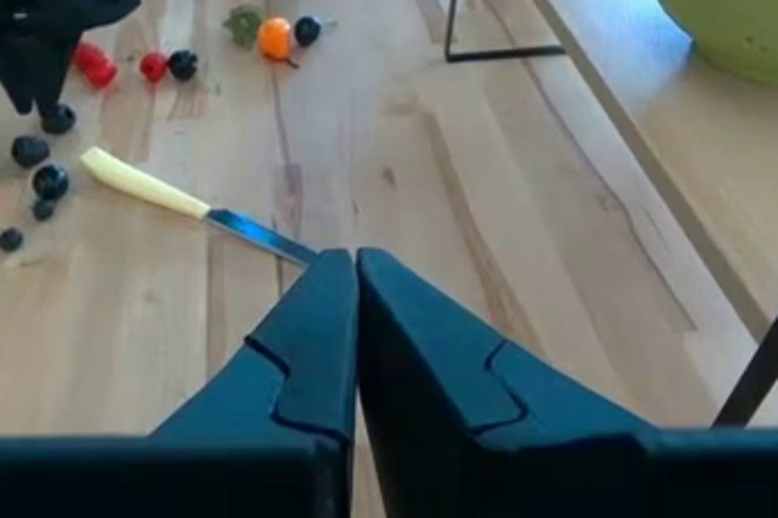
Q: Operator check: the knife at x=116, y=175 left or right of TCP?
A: left
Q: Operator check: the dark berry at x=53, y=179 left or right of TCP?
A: left
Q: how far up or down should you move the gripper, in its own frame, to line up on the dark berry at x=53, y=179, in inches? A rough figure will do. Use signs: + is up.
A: -5
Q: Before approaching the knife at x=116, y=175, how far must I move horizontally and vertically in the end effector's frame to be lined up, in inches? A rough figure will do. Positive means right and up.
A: (-5, -5)
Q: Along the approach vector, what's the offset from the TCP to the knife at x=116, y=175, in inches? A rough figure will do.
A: 15
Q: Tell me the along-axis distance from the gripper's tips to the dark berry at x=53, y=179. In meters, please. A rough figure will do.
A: 0.37
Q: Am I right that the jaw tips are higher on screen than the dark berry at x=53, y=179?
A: no
